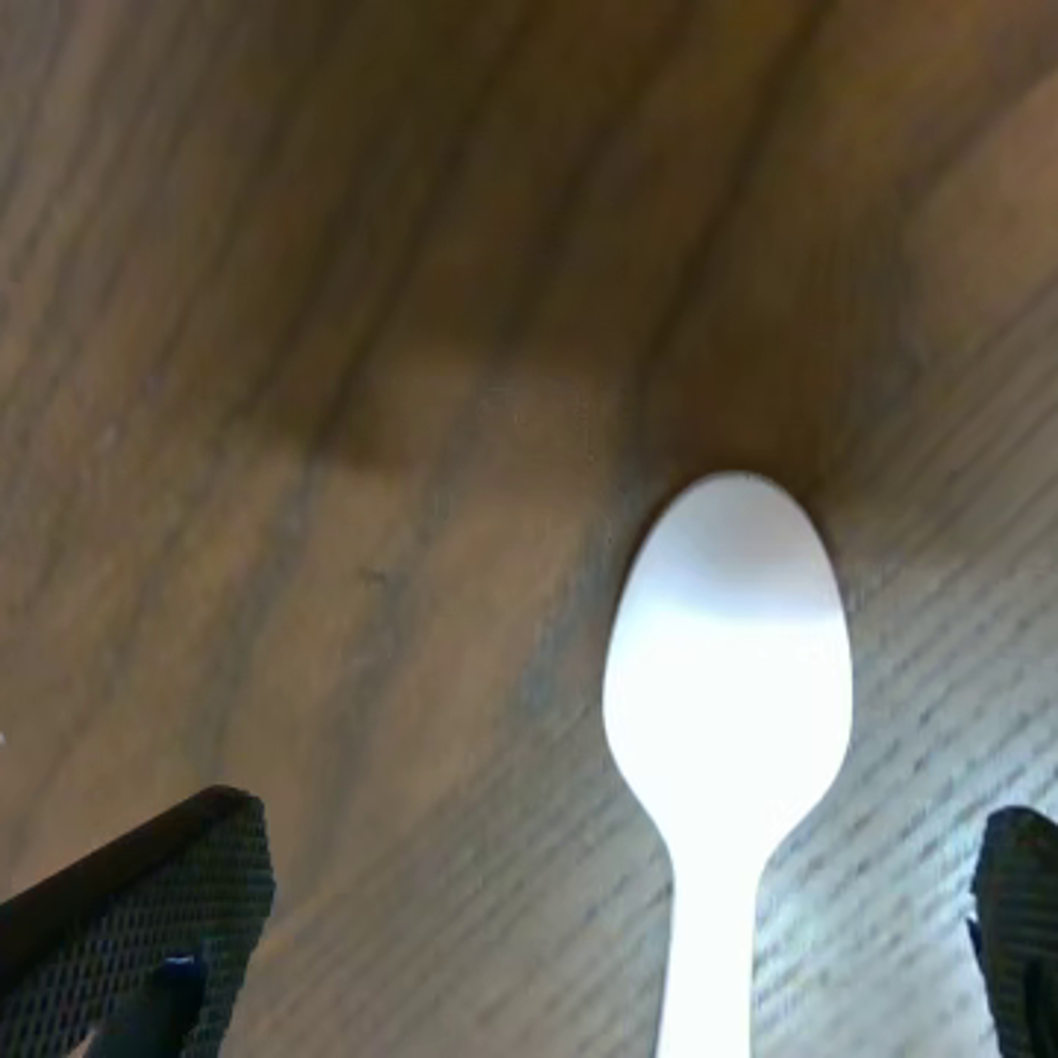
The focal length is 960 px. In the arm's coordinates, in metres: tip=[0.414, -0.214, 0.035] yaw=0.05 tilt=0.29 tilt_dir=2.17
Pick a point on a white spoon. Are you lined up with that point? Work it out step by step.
White spoon: at (730, 648)
Going straight down, the gripper lands at: (661, 712)
Gap right in the image ≈ 0.010 m
Gap up in the image ≈ 0.011 m
Image right, in the arm's axes = (cos(yaw), sin(yaw)) = (cos(0.05), sin(0.05)) = (0.999, 0.050)
Image up, in the arm's axes = (-sin(yaw), cos(yaw)) = (-0.050, 0.999)
Move = gap right · image right + gap up · image up = 0.010 · (0.999, 0.050) + 0.011 · (-0.050, 0.999) = (0.009, 0.011) m
Target = tip + move = (0.414, -0.214) + (0.009, 0.011) = (0.423, -0.203) m
Length of the move = √(0.009² + 0.011²) = 0.014 m
Lined up (within 0.02 m)? 0.014 < 0.02, so yes
